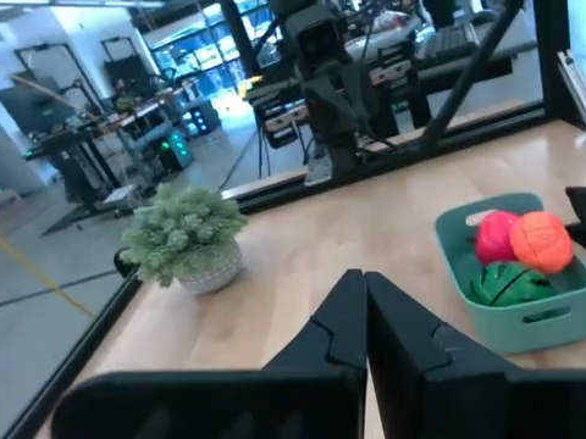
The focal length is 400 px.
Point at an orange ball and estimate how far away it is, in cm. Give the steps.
Position in the image: (541, 242)
Edges: (526, 214), (556, 273)
Apparent size = sqrt((556 - 526)^2 + (273 - 214)^2) = 66 px
Actual size: about 5.2 cm
Depth = focal length * actual size / apparent size = 400 * 5.2 / 66 = 31.5 cm
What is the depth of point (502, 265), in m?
0.311
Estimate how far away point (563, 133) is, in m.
0.599
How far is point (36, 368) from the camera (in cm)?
210.1
